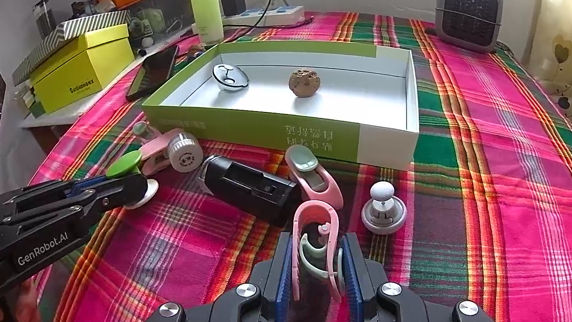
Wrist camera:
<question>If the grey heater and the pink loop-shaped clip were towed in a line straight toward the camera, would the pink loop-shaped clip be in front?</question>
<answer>yes</answer>
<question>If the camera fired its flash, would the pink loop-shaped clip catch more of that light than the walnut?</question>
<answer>yes</answer>
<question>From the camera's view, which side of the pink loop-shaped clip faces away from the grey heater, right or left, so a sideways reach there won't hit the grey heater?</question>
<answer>left</answer>
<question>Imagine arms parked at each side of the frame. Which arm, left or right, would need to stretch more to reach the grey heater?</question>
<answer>left</answer>
